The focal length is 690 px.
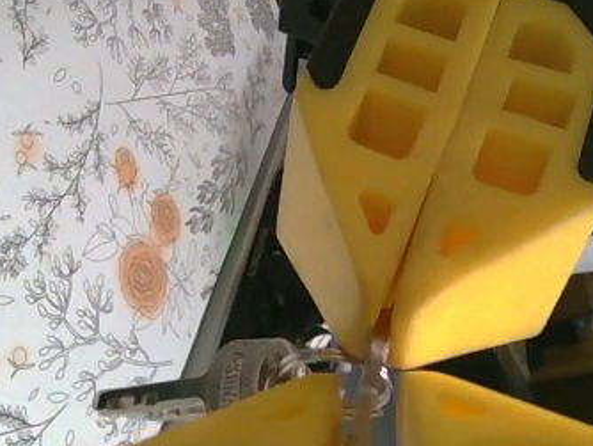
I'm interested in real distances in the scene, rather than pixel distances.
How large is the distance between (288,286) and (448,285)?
1.240 ft

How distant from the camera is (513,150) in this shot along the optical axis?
101 millimetres

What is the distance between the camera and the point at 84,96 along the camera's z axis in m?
0.343

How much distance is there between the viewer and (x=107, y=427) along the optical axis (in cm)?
31.7

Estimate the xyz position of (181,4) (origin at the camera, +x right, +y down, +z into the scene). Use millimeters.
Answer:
(-76, -144, 453)

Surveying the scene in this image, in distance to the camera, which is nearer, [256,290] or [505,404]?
[505,404]

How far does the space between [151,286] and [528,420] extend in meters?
0.306

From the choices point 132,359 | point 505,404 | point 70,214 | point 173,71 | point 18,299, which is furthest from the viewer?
point 173,71

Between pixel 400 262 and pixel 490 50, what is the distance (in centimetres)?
4.0

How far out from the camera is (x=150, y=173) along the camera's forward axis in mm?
382

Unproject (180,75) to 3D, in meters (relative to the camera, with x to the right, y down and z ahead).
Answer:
(-0.072, -0.092, 0.433)

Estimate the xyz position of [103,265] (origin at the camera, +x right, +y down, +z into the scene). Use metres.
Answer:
(-0.089, 0.019, 0.335)

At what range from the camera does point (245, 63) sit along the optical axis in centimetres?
52.9

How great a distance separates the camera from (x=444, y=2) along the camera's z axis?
113mm

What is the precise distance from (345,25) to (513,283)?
49 millimetres

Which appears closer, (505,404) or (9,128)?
(505,404)

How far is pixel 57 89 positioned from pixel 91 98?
24mm

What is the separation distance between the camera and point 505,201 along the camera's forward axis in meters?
0.096

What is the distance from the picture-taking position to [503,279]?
9.6 centimetres

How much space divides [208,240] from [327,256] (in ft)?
1.084

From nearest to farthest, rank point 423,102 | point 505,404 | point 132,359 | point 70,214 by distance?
1. point 505,404
2. point 423,102
3. point 70,214
4. point 132,359

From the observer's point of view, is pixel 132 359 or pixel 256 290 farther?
pixel 256 290

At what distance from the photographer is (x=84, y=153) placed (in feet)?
1.101
